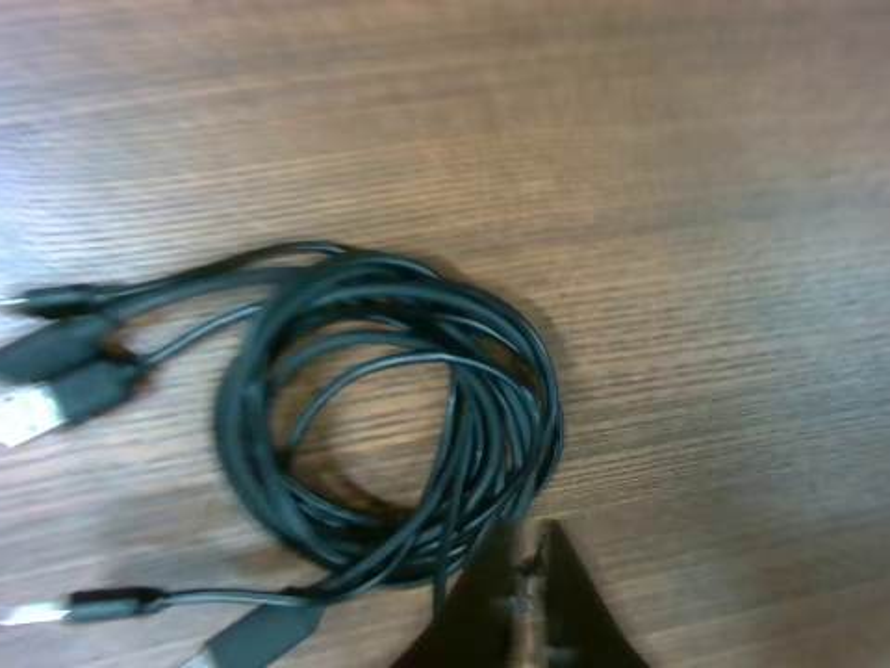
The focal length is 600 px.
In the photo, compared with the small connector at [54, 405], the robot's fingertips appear lower.
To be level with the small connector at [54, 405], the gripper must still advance 6.5 cm.
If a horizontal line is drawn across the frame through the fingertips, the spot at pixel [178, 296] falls above it.
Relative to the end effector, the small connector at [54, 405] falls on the left.
